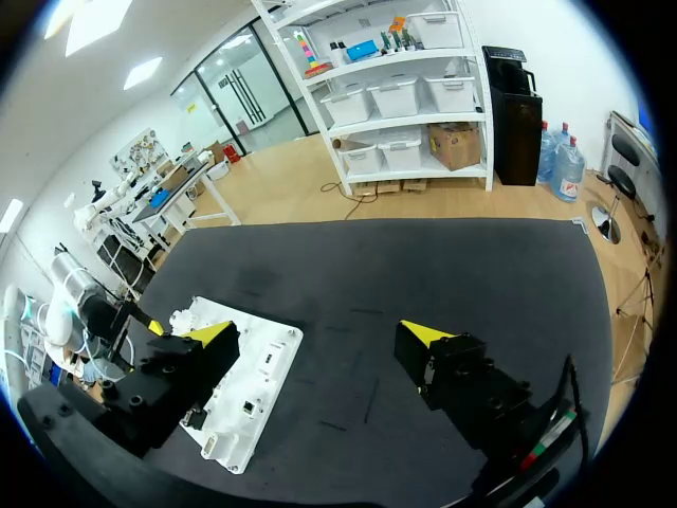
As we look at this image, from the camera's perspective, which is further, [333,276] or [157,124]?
[157,124]

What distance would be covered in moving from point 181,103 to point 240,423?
4.600 metres

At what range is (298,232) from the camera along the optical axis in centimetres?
46.8

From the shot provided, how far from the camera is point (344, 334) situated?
0.281 m

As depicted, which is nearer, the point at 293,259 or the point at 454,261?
the point at 454,261

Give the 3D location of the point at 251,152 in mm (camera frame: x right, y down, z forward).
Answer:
(-1342, -1696, 3589)

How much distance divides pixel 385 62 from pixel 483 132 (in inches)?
27.86

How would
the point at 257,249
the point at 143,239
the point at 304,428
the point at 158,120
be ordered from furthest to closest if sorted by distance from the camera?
the point at 158,120 > the point at 143,239 > the point at 257,249 > the point at 304,428

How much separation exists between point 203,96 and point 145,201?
2061 millimetres

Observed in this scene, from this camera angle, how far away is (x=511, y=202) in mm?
1039

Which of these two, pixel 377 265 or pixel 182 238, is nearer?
pixel 377 265

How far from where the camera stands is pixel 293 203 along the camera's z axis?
1.969 meters

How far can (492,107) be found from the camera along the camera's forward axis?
855mm

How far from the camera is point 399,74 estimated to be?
1.139 meters

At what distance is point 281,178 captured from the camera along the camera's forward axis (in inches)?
95.74

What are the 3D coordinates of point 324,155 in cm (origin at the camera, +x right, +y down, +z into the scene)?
(-2.7, -107.3, 243.6)

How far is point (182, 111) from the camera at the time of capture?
2928mm

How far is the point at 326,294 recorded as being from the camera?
337mm

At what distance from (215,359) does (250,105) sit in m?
3.670

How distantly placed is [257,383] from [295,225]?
1.083ft

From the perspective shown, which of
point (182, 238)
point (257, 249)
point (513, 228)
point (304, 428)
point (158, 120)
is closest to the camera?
point (304, 428)

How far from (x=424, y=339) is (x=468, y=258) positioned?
25.4cm

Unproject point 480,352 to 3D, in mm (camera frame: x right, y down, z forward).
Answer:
(57, 39, 62)
